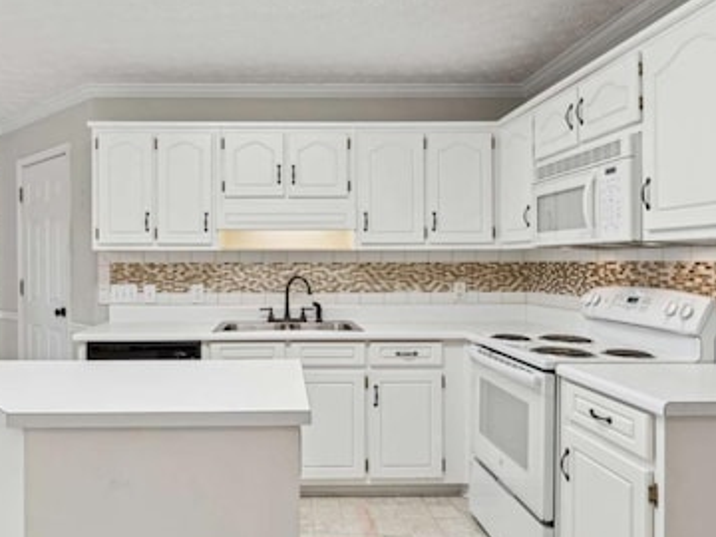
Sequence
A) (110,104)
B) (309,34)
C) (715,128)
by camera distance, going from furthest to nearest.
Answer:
(110,104)
(309,34)
(715,128)

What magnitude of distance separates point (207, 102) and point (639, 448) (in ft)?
10.4

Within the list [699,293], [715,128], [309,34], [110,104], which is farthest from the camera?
[110,104]

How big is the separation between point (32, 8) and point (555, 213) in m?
2.59

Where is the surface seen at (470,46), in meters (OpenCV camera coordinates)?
(0.59, -1.18, 3.51)

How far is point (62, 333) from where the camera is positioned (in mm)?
4441

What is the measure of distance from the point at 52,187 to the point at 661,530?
422cm

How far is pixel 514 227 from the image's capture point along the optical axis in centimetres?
374

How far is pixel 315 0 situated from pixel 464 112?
174 centimetres

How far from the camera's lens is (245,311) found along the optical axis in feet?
13.4

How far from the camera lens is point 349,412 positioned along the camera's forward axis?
3565 millimetres

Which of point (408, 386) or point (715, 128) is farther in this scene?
point (408, 386)

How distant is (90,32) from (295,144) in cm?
128

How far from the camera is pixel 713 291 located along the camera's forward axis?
8.56 ft

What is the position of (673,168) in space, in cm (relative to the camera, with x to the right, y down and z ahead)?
(102, -33, 224)

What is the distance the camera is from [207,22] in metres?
2.98

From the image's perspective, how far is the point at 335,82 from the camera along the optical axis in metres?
4.07

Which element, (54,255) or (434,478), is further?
(54,255)

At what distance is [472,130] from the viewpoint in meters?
3.93

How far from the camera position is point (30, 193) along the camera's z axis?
4740 mm

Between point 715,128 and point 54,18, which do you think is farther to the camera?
point 54,18

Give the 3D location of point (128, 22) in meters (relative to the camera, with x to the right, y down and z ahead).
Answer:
(-1.09, -1.17, 2.95)

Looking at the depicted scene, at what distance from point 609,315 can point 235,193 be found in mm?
2082
